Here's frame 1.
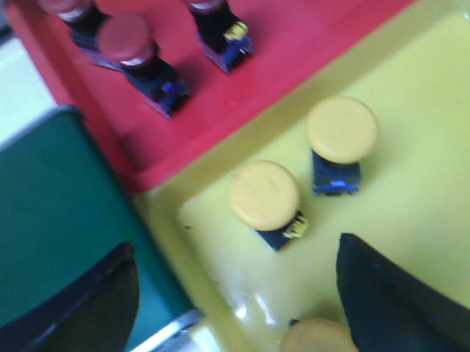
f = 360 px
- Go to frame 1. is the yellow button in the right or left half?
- Right
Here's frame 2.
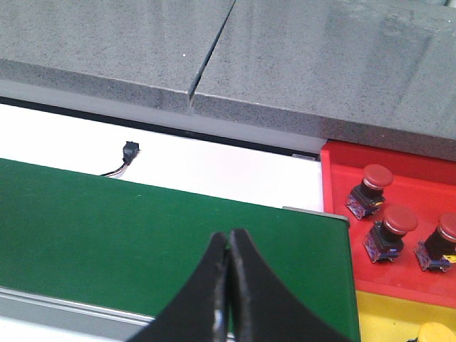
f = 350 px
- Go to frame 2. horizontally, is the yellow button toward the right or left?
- Right
